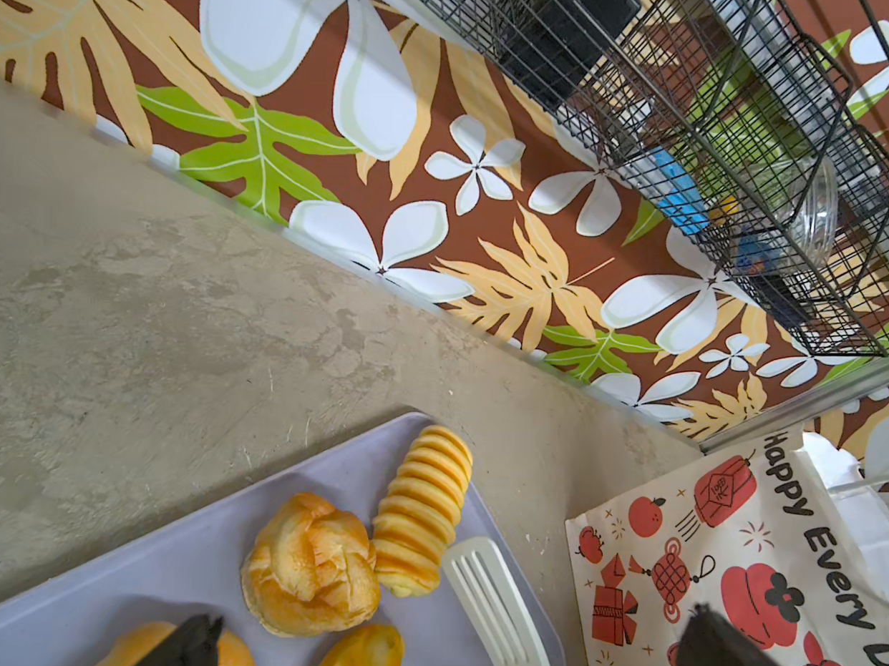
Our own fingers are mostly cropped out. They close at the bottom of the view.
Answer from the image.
The ridged roll is positioned to the gripper's left.
Moving straight along its axis, the tool tip reaches the level of the round bun at (309, 581) after 15 centimeters.
Taken left-right from the claw, the round bun at (309, 581) is located 9 centimeters left.
